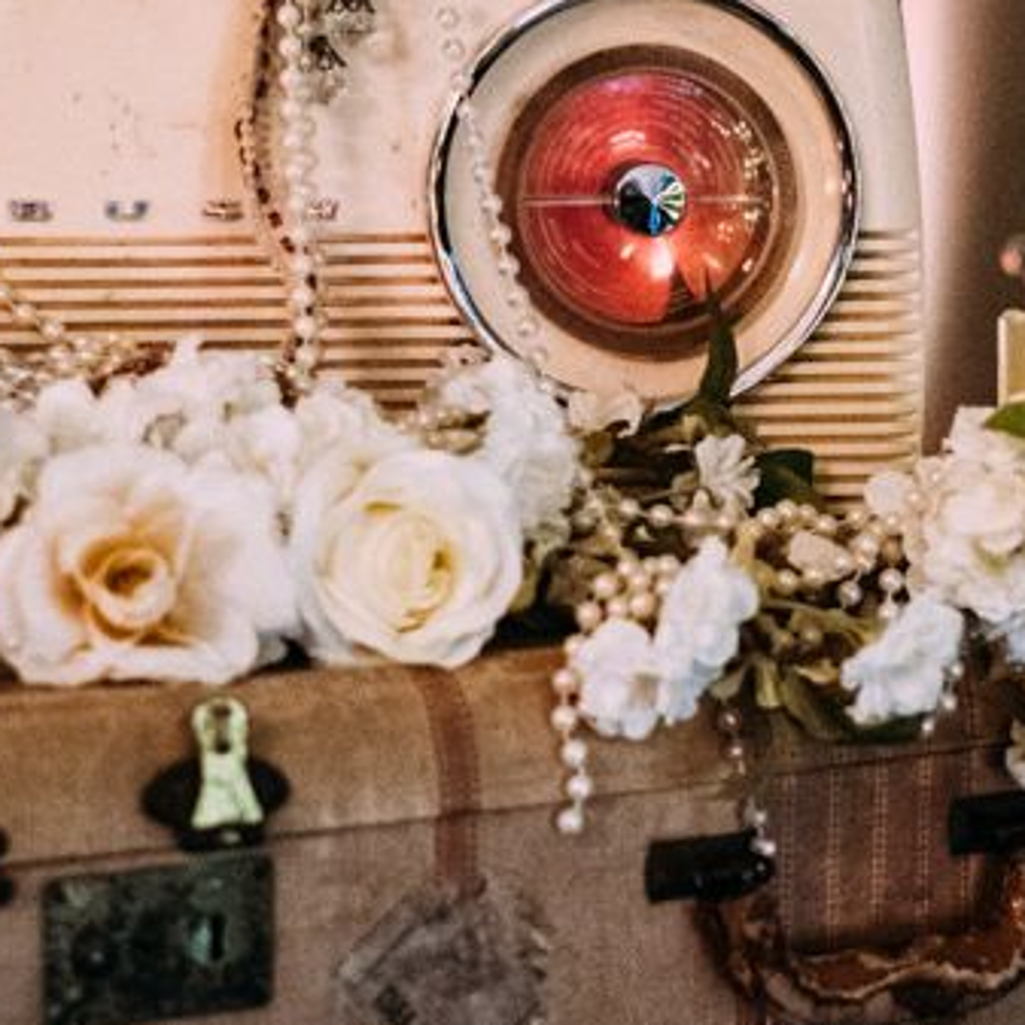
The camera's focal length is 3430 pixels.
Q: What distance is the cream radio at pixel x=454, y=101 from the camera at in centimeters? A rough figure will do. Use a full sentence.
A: From where the picture was taken, the cream radio at pixel x=454, y=101 is about 117 cm away.
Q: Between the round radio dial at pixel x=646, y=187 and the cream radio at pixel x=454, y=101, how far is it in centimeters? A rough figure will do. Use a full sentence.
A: Between the cream radio at pixel x=454, y=101 and the round radio dial at pixel x=646, y=187, the distance is 8 cm.
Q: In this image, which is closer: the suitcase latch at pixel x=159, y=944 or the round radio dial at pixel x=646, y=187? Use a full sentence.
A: Of the round radio dial at pixel x=646, y=187 and the suitcase latch at pixel x=159, y=944, the one nearer the lens is the suitcase latch.
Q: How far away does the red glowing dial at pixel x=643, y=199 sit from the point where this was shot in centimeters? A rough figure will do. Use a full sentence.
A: The red glowing dial at pixel x=643, y=199 appears at a camera distance of 120 cm.
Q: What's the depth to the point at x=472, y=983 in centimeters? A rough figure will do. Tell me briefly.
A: The depth of the point at x=472, y=983 is 98 cm.
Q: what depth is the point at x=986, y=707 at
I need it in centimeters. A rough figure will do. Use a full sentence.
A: In this image, the depth of the point at x=986, y=707 is roughly 106 cm.
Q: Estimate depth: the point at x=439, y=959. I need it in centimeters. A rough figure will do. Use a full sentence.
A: Measured from the camera, the point at x=439, y=959 is 98 cm away.
